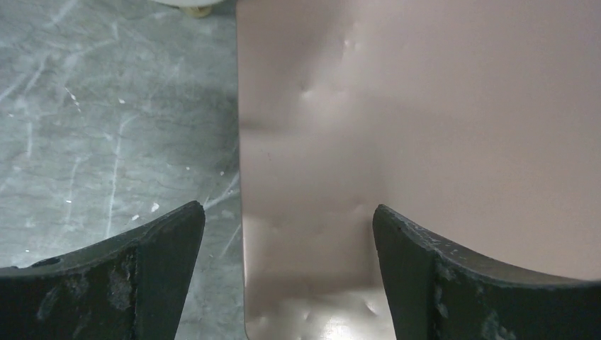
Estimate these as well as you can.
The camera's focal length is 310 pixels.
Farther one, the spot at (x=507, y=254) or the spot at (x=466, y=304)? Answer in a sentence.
That's the spot at (x=507, y=254).

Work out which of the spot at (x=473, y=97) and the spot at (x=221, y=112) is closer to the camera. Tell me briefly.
Closer: the spot at (x=473, y=97)

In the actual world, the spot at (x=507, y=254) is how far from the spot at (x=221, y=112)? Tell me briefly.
Approximately 8.1 inches.

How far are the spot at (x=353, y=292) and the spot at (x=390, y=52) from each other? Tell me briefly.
Approximately 4.8 inches.

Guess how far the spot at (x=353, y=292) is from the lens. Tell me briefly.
About 6.0 inches from the camera.

